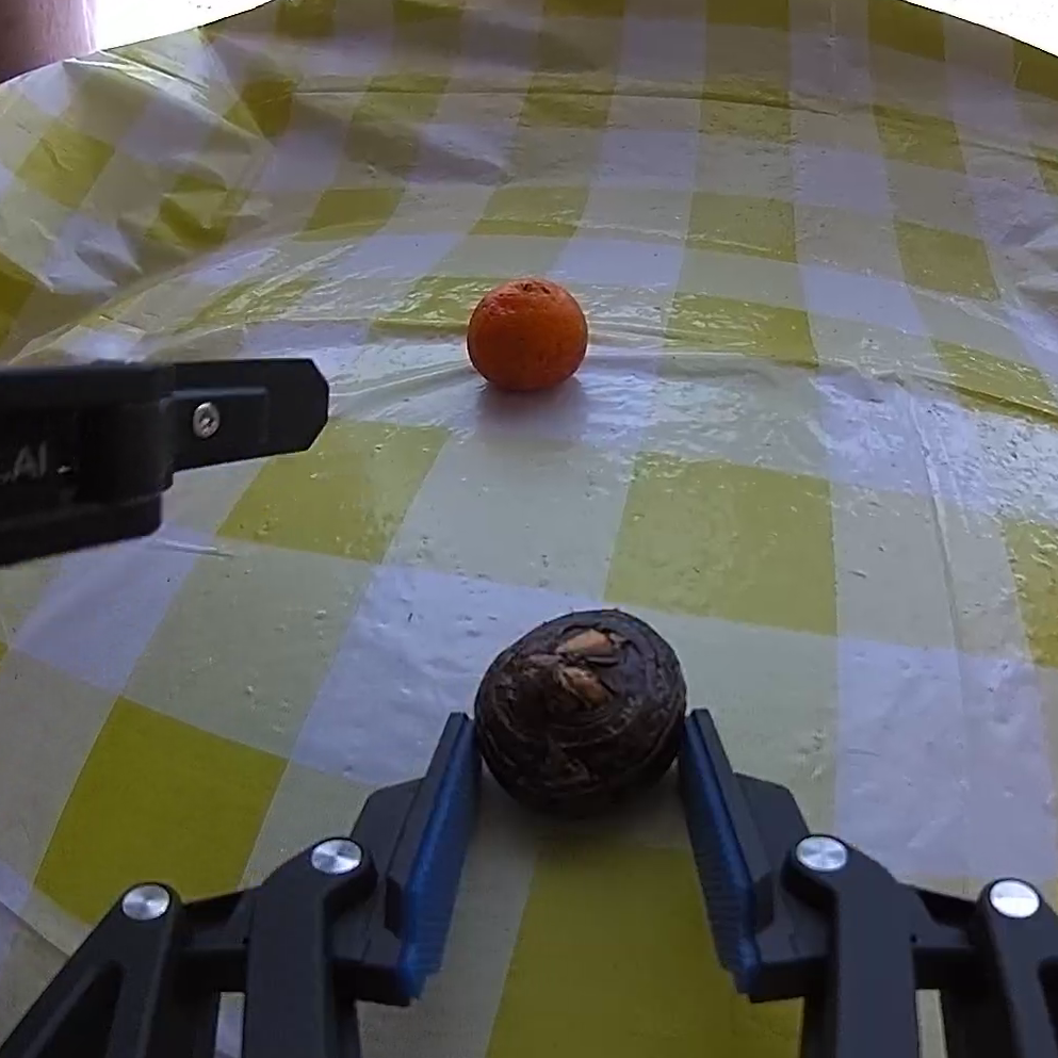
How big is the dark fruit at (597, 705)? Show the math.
Actual size ~ 3.9 cm
Endpoints: (482, 758), (681, 668)
Apparent size = sqrt((681 - 482)**2 + (758 - 668)**2) = 218 px
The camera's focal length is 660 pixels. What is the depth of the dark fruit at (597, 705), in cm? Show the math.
Depth = focal length * actual size / apparent size = 660 * 3.9 / 218 = 11.8 cm
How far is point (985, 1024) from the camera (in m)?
0.050
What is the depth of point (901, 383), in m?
0.214
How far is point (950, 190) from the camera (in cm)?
29.4
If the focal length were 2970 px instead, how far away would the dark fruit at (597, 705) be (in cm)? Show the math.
Depth = focal length * actual size / apparent size = 2970 * 3.9 / 218 = 53.1 cm
